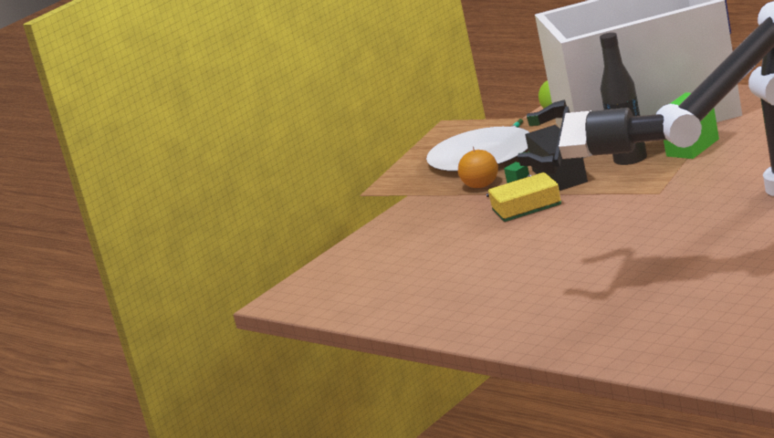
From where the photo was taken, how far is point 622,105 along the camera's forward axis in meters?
3.212

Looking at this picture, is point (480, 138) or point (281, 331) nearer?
point (281, 331)

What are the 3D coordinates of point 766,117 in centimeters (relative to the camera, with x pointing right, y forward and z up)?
(60.3, 295.7, 16.2)

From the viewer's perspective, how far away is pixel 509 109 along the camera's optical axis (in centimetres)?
560.0

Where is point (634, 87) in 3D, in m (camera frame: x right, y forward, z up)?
(0.430, 3.222, 0.229)

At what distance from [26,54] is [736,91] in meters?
4.582

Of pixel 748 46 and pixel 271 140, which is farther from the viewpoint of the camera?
pixel 271 140

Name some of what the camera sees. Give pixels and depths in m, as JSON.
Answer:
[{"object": "cube", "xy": [516, 172], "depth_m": 3.265}, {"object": "sponge", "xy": [524, 197], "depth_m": 3.136}]

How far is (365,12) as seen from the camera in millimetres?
3650

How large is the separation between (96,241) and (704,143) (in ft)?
3.496

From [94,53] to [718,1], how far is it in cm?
109.0

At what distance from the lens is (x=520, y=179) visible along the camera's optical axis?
3.275 m

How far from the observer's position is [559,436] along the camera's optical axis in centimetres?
376.7

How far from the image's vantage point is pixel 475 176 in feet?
10.733

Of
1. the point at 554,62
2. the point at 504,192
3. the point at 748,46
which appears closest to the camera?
the point at 748,46

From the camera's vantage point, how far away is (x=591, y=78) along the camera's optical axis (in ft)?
10.761

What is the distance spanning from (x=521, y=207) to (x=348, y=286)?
33.2 cm

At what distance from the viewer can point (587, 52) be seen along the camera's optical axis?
326.1 cm
